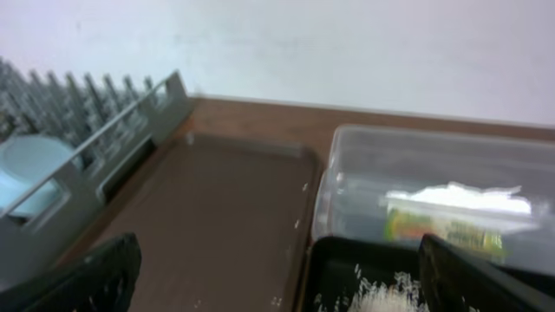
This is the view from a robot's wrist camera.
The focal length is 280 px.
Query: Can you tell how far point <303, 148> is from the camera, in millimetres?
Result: 505
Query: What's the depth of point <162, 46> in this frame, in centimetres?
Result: 65.9
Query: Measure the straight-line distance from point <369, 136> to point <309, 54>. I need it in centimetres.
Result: 26.6
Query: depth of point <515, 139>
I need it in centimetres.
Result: 51.7
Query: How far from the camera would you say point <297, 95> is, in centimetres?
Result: 64.2
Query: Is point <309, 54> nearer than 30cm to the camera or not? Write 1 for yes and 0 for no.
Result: 0
